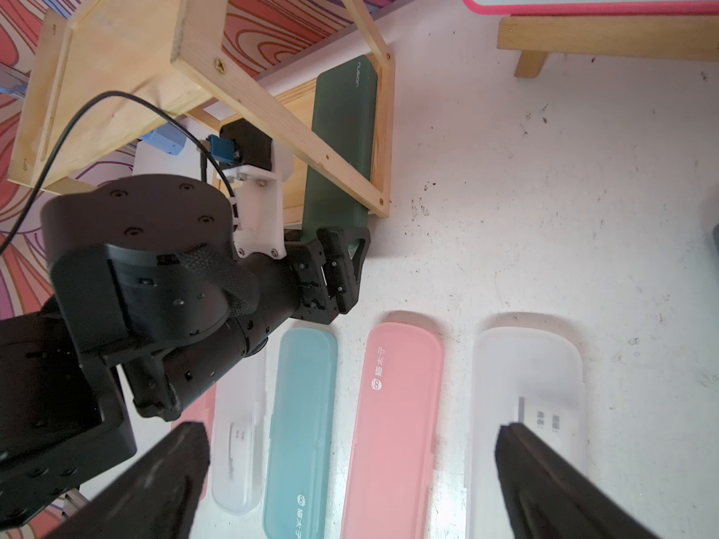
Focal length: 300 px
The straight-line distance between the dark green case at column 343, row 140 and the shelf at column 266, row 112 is 14 cm.
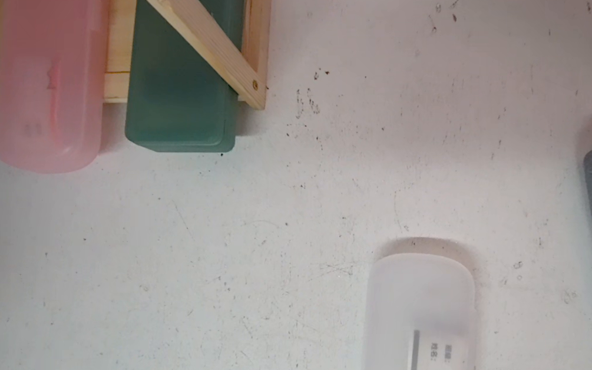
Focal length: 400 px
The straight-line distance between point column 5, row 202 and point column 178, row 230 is 16 cm.
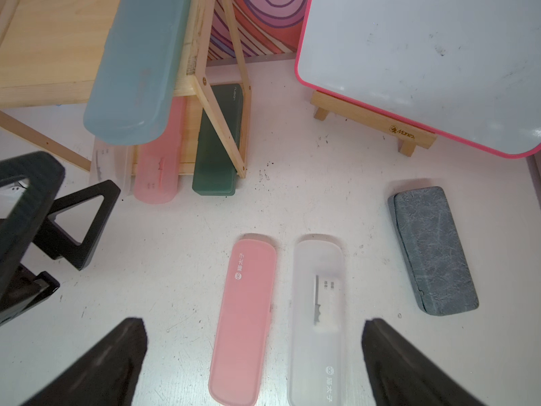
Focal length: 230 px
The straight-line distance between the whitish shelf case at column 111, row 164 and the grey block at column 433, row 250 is 55 cm.
